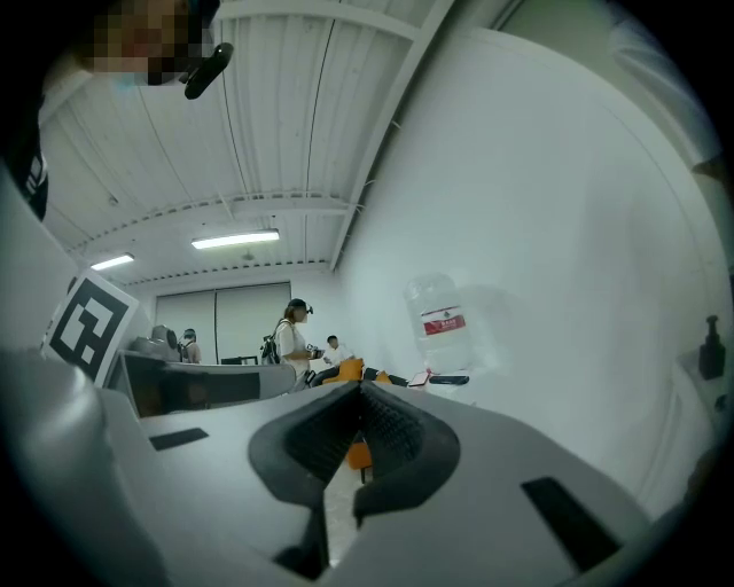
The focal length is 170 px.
Input: What's the distance from my viewpoint to the spot at column 484, row 175? Give it in cm. Just the number.
Output: 60.9
Input: Using depth, how far is the spot at column 286, row 261 from the spot at column 420, row 281? Give it in cm. Just the number.
Output: 338.4
Input: Find the depth of the spot at column 420, row 281. Give it in cm. Just the number.
Output: 78.1
Input: Please report how much more distance separates the camera from the spot at column 396, row 248 than from the spot at column 518, row 321. Give it in cm. Just the number.
Output: 90.2
Input: What's the z-distance of the spot at column 501, row 158 from the camera? Give it in cm. Just the number.
Output: 50.5
Input: How far back from the lens is the spot at column 286, row 261? Give it in cm. Just the number.
Output: 349.8
